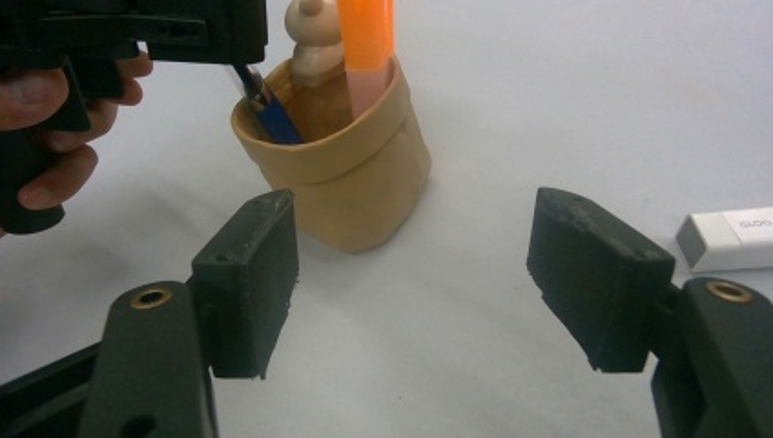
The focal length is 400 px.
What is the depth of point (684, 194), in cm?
19.4
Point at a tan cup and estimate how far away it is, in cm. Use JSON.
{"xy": [356, 174], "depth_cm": 16.5}
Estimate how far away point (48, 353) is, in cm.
20.2
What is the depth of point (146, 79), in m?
0.372
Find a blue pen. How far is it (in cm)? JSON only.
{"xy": [265, 104], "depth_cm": 17.2}
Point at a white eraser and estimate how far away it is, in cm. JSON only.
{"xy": [726, 238], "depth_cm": 15.5}
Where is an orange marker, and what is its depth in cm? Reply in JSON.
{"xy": [365, 53], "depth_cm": 14.7}
